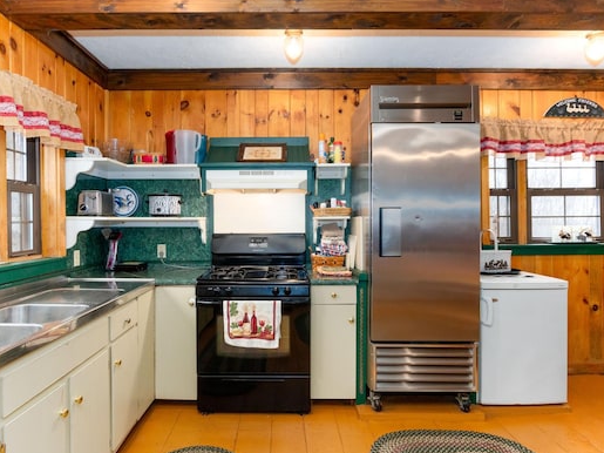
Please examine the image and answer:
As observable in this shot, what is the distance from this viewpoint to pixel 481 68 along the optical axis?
3.47 meters

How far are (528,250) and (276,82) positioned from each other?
2.51 meters

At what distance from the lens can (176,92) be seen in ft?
11.0

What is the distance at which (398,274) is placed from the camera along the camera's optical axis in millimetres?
2685

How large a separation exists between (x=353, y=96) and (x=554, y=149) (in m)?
1.73

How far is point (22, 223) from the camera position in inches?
94.8

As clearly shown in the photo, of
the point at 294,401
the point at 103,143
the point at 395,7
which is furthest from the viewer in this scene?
the point at 103,143

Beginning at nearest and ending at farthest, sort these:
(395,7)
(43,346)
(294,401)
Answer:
(43,346)
(395,7)
(294,401)

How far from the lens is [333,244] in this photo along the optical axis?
305 centimetres

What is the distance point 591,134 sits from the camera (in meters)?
3.56

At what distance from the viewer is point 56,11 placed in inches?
82.0

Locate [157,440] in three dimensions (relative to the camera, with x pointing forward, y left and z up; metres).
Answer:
(2.33, 0.85, -1.25)

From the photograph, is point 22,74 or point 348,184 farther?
point 348,184

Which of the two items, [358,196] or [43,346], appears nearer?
[43,346]

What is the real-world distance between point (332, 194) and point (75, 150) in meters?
1.93

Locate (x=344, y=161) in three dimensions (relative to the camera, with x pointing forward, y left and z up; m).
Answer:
(3.20, -0.33, 0.51)

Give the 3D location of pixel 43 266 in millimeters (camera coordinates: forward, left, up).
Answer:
(2389, 1579, -247)

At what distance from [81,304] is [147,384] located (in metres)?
0.85

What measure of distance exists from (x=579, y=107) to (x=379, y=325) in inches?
103

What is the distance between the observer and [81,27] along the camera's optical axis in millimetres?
2251

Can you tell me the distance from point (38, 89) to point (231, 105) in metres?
1.47

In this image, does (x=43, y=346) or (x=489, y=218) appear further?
(x=489, y=218)

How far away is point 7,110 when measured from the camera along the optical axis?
6.40 ft
